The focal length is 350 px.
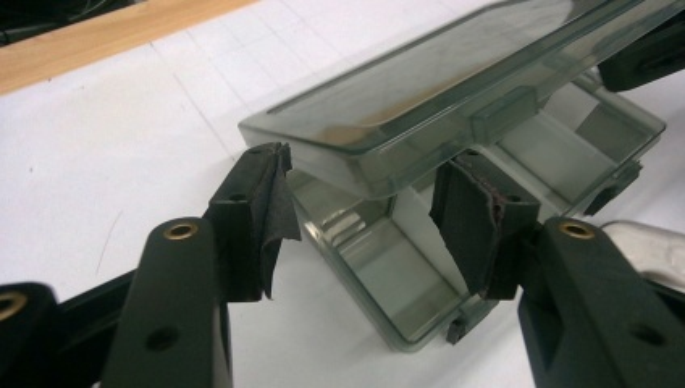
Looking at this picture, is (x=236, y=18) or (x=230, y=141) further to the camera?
(x=236, y=18)

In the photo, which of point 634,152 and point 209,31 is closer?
point 634,152

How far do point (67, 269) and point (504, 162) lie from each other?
27.0 cm

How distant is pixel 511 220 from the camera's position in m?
0.078

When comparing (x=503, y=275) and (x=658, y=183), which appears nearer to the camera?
(x=503, y=275)

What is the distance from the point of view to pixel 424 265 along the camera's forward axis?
0.635 ft

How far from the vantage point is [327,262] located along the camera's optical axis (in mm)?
195

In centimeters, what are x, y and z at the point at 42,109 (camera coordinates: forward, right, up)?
(25.3, -21.8, 6.2)

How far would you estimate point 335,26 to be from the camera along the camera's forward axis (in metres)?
0.308

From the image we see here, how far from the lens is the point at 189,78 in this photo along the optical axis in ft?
0.890

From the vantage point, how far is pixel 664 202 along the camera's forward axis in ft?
0.717

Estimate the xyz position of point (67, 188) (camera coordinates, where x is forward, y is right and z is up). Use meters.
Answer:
(0.218, -0.173, 0.004)

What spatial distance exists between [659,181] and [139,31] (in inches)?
17.19

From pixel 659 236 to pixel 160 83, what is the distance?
33.9 centimetres

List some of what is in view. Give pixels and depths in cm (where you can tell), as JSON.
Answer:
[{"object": "lid", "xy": [420, 89]}, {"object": "box", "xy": [380, 267], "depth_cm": 19.3}]

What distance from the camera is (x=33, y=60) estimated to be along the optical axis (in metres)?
0.307

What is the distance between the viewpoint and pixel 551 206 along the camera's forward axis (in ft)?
0.704

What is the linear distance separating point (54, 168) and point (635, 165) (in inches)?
13.72
